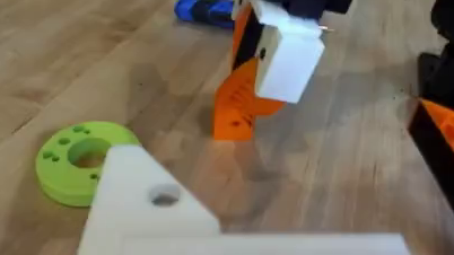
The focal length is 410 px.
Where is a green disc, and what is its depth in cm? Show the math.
Position in the image: (71, 155)
Endpoints: (50, 195), (108, 122)
Span in the image = sqrt((108 - 50)**2 + (195 - 122)**2) = 93 px
Actual span ~ 8.4 cm
Distance = focal length * actual span / span in the image = 410 * 8.4 / 93 = 37.0 cm
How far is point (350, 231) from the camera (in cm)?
33.5
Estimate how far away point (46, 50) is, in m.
0.521
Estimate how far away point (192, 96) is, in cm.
46.5
